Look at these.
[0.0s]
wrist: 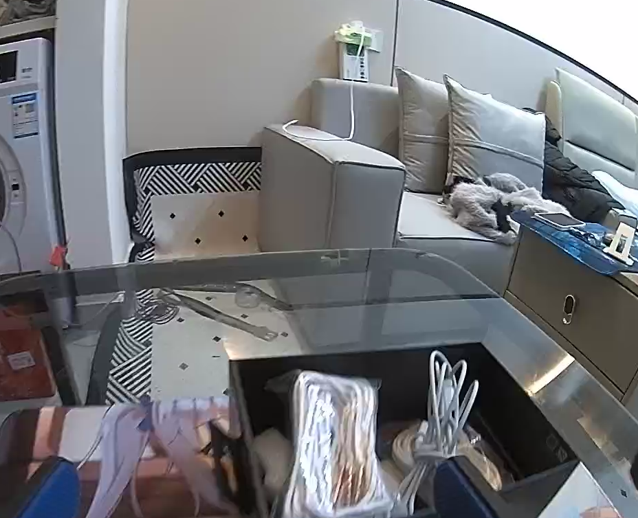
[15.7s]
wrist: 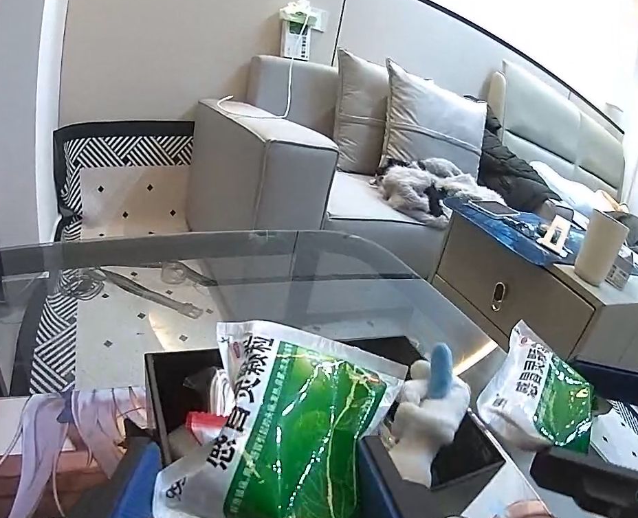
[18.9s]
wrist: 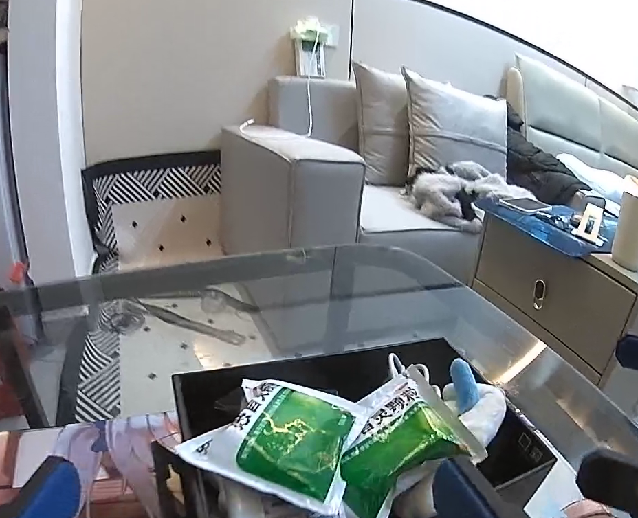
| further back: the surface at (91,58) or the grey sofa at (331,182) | the surface at (91,58) |
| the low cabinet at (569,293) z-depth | 72 cm |
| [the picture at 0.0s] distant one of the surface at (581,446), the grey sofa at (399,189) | the grey sofa at (399,189) |
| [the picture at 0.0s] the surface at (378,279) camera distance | 60 cm |
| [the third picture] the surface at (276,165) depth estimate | 100 cm |
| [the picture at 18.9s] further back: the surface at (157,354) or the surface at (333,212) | the surface at (333,212) |
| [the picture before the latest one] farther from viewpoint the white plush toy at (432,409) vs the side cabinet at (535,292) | the side cabinet |
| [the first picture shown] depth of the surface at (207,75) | 144 cm |
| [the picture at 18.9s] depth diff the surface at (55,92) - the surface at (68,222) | -15 cm |
